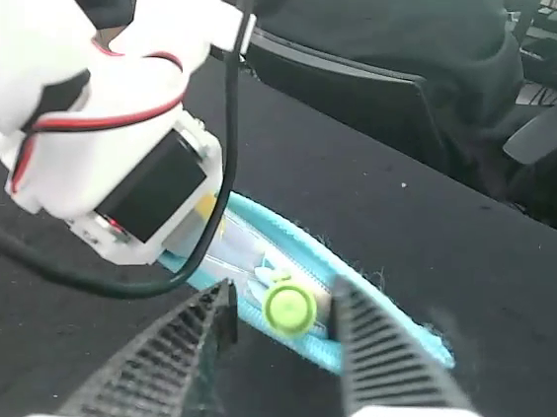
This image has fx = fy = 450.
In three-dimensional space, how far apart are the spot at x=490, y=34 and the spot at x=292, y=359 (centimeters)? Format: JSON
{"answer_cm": 53.1}
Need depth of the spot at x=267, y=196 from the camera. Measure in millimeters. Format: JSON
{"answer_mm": 413}
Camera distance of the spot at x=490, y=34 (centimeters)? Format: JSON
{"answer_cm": 60.6}
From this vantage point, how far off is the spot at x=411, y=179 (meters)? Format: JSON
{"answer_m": 0.439}
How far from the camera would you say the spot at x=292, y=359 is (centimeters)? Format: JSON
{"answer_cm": 29.8}
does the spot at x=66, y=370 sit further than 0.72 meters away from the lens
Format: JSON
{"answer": false}
